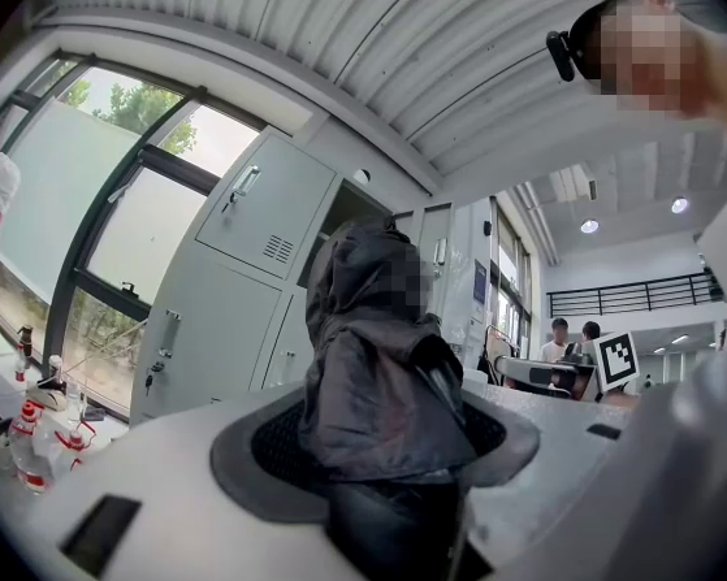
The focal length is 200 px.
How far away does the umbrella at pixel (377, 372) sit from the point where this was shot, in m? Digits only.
0.085

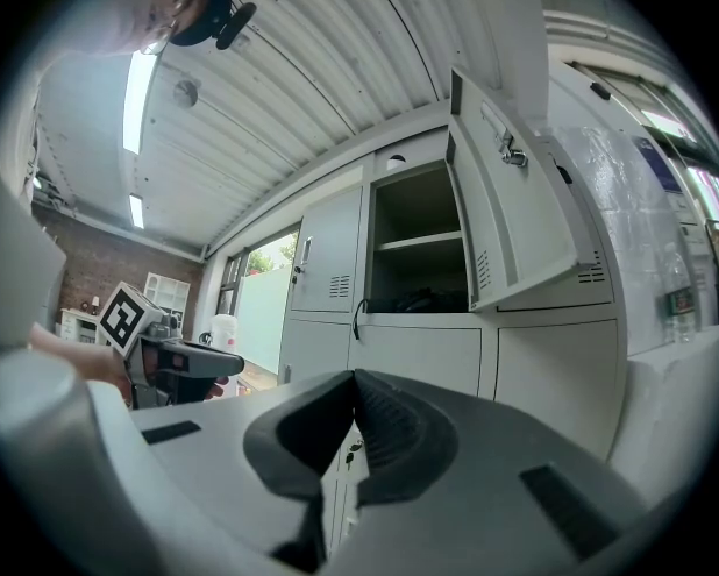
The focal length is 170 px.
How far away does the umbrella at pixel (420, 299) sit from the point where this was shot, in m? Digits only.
0.393

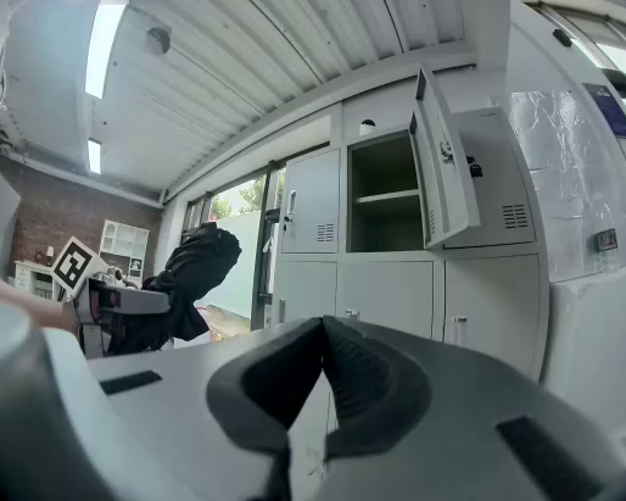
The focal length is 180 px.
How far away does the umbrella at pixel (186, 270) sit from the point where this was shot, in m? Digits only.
0.231

